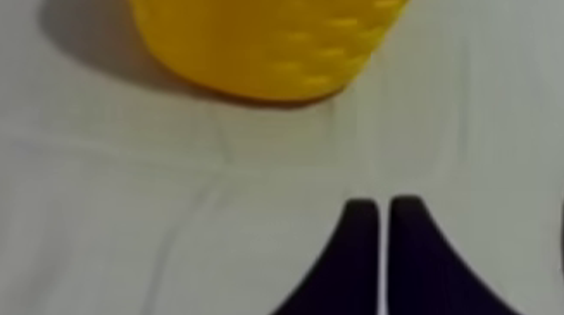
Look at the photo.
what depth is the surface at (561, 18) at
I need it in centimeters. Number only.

55.5

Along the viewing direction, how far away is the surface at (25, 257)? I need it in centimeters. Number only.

32.0

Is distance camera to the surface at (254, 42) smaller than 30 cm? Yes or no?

no

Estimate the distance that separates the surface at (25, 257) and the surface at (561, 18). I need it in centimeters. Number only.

48.3

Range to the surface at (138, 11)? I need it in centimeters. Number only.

39.2

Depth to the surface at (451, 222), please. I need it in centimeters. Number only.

37.6

